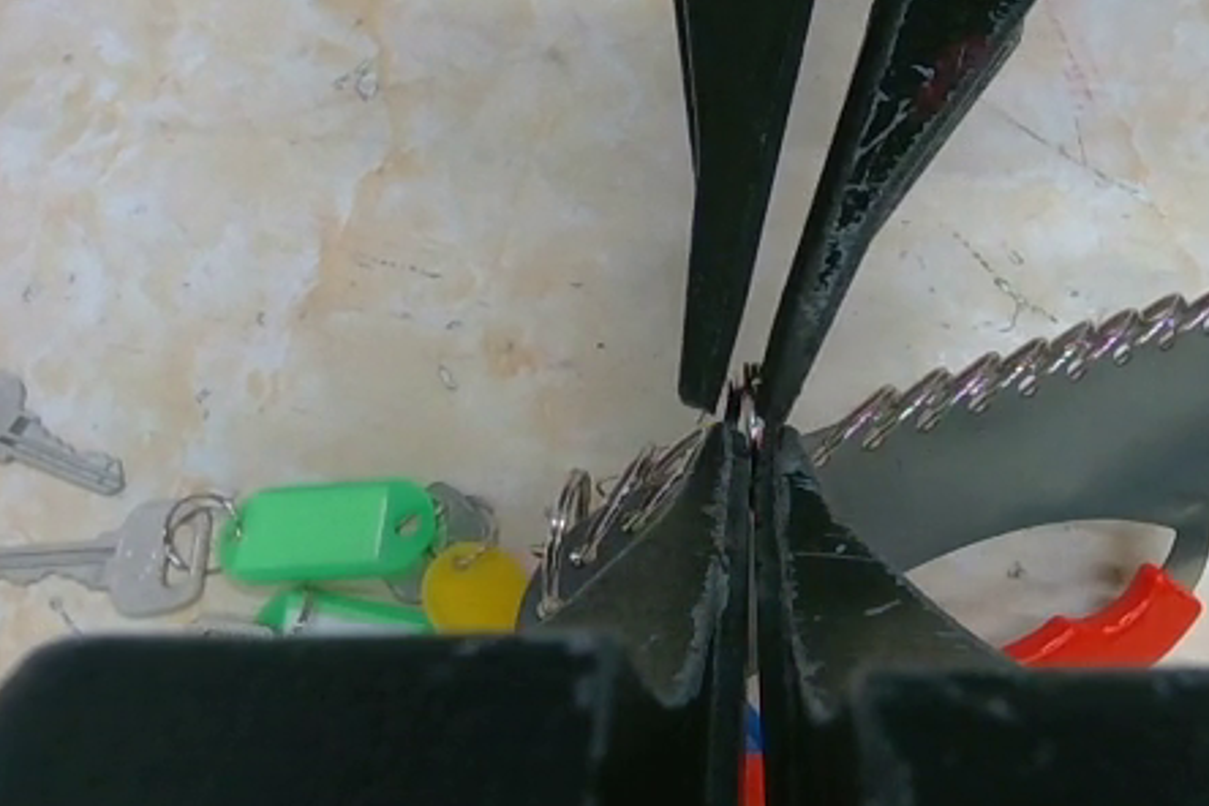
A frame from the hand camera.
**Question:** As the camera sees it, how much left or right, up or down, and forward or back does the yellow key located at (475, 584) need to travel to get to the green key located at (341, 529)? Answer in cm.
**Answer:** 3.1 left, 0.9 up, 0.9 forward

**Question:** Does the green key located at (341, 529) come in narrower than 1 centimetre? Return a boolean.
**Answer:** false

